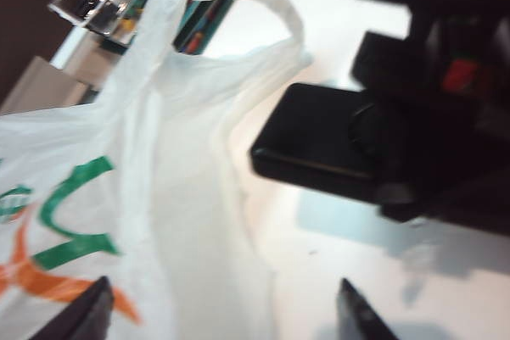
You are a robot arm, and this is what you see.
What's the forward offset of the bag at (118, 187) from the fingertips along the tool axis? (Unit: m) 0.08 metres forward.
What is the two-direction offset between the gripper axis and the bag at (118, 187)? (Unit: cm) You'd move 6 centimetres to the left and 3 centimetres down.
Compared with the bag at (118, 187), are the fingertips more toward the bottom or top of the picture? The fingertips are nearer the bottom of the picture than the bag at (118, 187).
